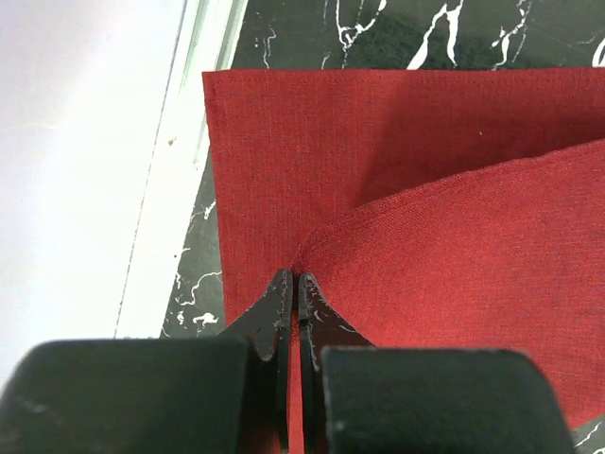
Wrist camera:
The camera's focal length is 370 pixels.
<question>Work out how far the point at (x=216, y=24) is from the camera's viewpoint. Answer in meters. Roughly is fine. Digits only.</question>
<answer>0.25</answer>
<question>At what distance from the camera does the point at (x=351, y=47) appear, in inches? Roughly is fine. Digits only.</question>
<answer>9</answer>
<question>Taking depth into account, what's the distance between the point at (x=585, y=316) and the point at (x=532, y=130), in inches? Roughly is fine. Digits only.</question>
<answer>5</answer>
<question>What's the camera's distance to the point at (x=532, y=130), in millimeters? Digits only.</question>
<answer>227</answer>
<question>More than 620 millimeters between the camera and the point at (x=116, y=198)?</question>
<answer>No.</answer>
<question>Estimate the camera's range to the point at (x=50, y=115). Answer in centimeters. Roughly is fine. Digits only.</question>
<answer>21</answer>
